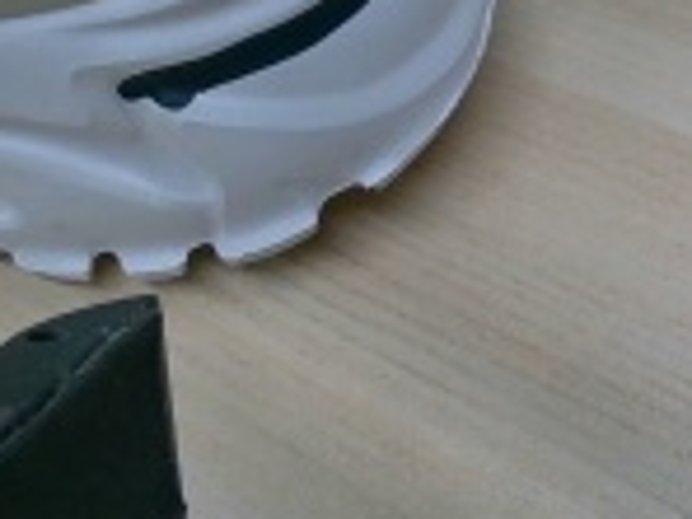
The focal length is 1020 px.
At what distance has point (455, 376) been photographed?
0.125 metres

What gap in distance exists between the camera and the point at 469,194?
14.1 cm

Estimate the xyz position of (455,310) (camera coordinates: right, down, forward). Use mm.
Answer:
(14, 7, 131)

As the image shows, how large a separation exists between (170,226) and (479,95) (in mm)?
49

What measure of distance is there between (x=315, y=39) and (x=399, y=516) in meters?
0.056

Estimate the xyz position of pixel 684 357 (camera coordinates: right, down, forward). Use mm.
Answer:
(41, 12, 118)

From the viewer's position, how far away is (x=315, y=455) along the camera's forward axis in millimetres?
125

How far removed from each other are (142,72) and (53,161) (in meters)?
0.019

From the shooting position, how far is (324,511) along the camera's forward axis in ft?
0.394

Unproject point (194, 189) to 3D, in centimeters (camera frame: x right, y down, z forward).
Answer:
(-1.8, -0.9, 13.1)

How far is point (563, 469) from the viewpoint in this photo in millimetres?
115

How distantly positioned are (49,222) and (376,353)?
0.046 meters

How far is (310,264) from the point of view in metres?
0.141

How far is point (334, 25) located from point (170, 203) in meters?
0.030

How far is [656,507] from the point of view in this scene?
10.9cm

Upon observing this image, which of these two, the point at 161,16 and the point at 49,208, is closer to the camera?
the point at 161,16

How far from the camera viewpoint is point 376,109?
12.7cm

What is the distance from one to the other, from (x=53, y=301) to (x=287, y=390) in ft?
0.127

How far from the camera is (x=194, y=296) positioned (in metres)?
0.144

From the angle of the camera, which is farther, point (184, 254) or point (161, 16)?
point (184, 254)

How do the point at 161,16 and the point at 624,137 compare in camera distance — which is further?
the point at 624,137
